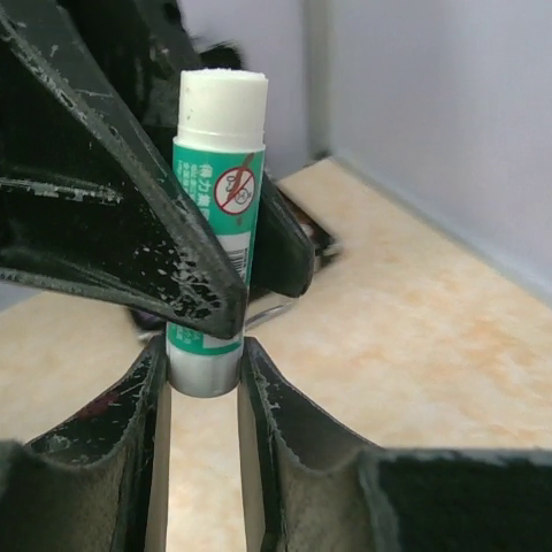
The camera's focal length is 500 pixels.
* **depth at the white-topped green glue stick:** 10 cm
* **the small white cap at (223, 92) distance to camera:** 9 cm
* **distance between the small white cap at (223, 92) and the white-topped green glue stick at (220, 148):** 1 cm
